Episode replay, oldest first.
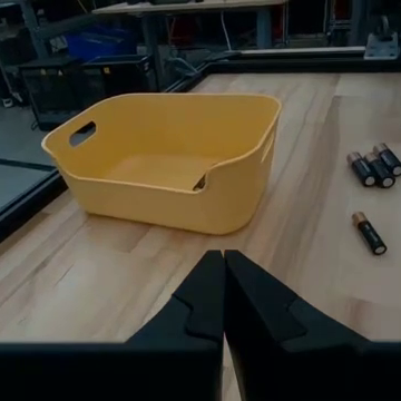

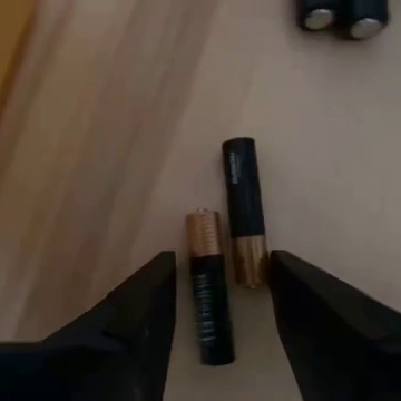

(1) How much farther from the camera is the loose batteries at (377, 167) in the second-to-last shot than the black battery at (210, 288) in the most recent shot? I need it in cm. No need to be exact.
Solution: 24 centimetres
